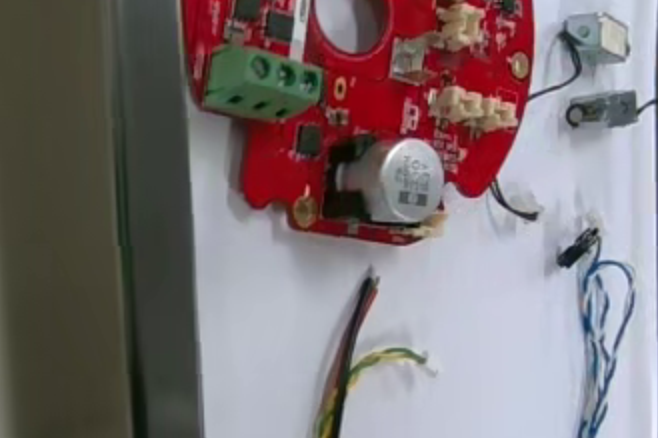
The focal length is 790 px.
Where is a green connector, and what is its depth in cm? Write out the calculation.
Location: (251, 83)
Edges: (208, 74), (320, 97)
Size in the image = sqrt((320 - 208)**2 + (97 - 74)**2) = 114 px
Physical size ~ 2.2 cm
Distance from the camera = focal length * physical size / size in the image = 790 * 2.2 / 114 = 15.2 cm
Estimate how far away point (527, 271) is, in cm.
22.5
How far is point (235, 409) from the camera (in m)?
0.156
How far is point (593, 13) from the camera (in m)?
0.242
